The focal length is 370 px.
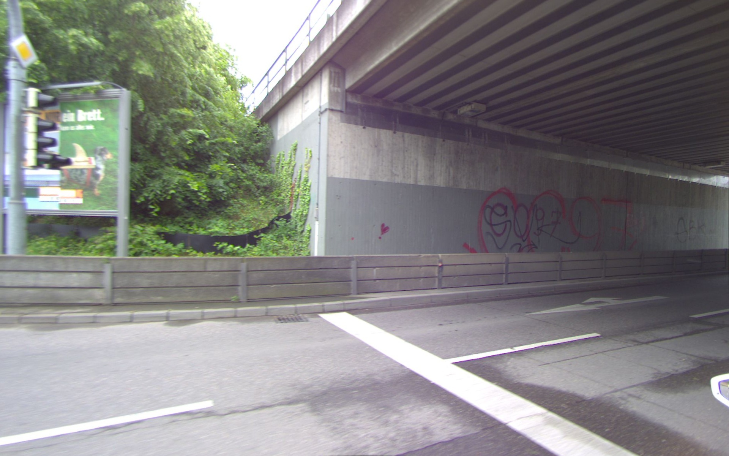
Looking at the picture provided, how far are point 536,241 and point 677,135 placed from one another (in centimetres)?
669

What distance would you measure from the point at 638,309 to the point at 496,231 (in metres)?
5.65

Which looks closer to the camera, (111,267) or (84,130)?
(111,267)

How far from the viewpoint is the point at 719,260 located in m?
15.4

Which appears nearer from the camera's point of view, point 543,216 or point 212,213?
point 212,213

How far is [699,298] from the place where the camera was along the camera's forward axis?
8752 millimetres

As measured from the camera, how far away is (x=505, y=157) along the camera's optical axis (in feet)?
41.9

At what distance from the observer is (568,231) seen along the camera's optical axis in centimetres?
1457

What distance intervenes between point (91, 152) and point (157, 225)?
224cm

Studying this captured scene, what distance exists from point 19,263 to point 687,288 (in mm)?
14749

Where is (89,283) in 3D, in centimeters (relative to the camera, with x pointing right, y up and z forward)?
(-454, -83, 610)

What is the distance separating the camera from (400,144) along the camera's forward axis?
35.3 ft

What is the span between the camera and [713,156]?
57.6ft

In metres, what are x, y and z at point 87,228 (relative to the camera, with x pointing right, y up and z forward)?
(-7.36, 0.06, 9.85)

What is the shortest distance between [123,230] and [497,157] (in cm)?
1104

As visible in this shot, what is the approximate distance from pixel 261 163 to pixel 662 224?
18.7m

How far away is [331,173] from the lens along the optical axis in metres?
9.71

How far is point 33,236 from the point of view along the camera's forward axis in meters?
9.56

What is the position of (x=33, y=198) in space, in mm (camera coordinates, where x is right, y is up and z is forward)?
(-8171, 765, 9164)

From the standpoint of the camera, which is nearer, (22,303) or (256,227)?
(22,303)

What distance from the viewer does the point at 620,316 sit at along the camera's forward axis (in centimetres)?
666

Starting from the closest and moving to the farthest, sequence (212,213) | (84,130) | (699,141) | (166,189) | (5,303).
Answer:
(5,303) → (84,130) → (166,189) → (212,213) → (699,141)

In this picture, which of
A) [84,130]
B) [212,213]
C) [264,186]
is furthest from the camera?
[264,186]
